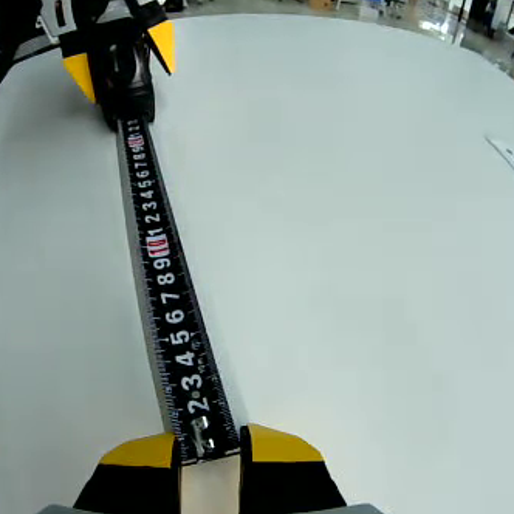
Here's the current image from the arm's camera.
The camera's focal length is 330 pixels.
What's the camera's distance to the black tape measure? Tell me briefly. Around 117 mm.
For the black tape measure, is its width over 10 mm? Yes.
